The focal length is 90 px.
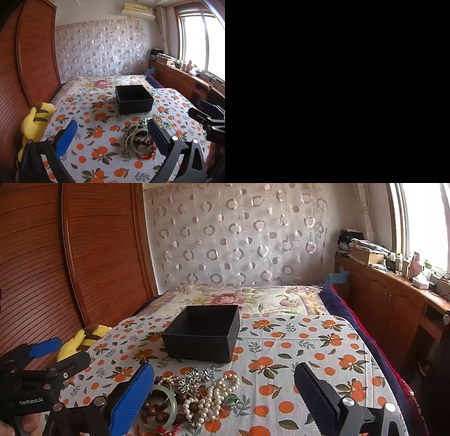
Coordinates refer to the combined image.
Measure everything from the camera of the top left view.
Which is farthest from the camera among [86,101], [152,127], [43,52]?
[43,52]

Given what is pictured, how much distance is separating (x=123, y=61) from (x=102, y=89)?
1.338m

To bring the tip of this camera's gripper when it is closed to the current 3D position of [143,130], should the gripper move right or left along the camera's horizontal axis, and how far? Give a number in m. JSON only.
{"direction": "right", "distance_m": 0.083}

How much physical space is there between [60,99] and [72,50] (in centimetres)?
157.9

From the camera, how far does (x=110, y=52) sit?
192.7 cm

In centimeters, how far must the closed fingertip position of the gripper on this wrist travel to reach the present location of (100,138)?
13.1

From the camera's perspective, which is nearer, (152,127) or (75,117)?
(152,127)

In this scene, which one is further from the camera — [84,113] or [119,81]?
[119,81]

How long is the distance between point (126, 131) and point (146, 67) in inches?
91.19

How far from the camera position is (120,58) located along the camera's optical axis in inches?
79.98

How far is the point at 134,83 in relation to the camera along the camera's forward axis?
4.042 ft

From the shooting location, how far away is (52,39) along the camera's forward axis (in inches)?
32.02

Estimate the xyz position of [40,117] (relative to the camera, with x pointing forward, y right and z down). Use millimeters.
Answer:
(374, -435, 132)

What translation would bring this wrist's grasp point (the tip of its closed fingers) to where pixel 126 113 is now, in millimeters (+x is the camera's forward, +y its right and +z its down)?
(178, 50, 31)

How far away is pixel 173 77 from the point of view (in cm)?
132.9

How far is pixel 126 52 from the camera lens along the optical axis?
196.1cm

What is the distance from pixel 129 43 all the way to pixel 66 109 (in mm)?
2122

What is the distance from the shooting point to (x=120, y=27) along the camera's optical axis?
161.4cm

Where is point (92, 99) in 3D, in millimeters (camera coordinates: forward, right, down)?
(402, -95, 17)

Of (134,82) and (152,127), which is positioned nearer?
(152,127)

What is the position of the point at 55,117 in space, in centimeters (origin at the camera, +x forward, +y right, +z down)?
(29.0, -23.2, 8.7)

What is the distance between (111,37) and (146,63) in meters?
1.127

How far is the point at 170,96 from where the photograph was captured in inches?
15.53

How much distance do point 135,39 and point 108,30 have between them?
0.719 meters

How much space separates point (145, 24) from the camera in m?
1.586

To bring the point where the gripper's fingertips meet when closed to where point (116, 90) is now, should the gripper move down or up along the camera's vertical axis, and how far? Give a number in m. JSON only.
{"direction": "up", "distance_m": 0.056}

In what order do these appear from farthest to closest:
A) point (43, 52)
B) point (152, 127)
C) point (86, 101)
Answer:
point (43, 52) > point (86, 101) > point (152, 127)
